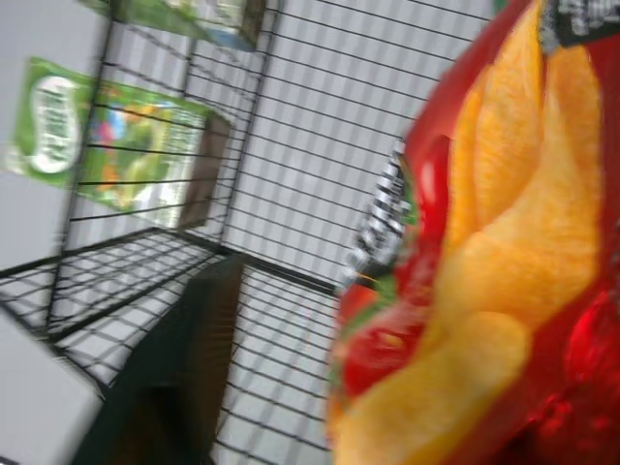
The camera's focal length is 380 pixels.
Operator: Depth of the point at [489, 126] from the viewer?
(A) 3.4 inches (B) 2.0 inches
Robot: A
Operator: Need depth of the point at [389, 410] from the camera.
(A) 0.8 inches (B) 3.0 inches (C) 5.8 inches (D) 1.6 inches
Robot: B
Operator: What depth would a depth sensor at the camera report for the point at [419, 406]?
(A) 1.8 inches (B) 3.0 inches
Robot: B
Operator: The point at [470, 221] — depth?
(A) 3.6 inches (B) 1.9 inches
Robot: A
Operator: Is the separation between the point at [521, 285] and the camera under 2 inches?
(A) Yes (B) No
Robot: B
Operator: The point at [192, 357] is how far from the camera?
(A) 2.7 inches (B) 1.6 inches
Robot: A
